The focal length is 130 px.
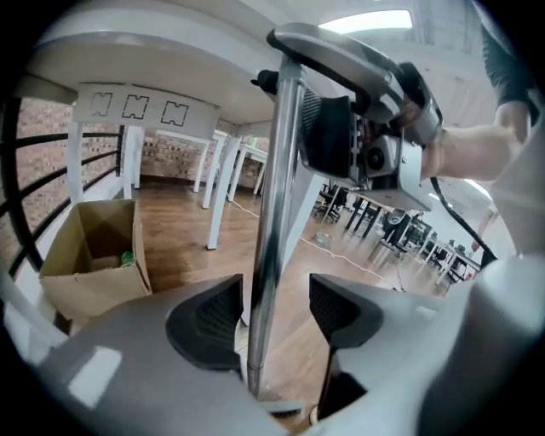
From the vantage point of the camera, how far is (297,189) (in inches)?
9.94

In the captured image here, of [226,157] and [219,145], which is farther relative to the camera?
[219,145]

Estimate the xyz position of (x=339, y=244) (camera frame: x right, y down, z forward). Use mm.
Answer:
(845, 359, 1565)

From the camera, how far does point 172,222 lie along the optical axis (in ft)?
2.659

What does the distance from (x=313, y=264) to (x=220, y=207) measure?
0.825 meters

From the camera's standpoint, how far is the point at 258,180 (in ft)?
7.632

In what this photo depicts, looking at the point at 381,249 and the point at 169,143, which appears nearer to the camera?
the point at 169,143

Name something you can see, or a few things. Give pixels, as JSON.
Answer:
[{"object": "open cardboard box", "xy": [94, 255]}]

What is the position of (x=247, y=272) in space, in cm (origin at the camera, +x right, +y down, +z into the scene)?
(-15.9, 31.1, 68.8)

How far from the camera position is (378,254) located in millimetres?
1537

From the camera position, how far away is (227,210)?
52.20 inches

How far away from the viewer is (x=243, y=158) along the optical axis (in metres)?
1.431

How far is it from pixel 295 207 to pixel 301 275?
0.716m

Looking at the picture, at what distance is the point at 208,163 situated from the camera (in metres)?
1.643

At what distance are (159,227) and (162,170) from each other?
106.2 centimetres

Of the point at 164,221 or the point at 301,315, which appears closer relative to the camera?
the point at 301,315

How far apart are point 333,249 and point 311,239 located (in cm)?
28.4

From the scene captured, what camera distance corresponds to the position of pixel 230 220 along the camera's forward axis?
1.164m
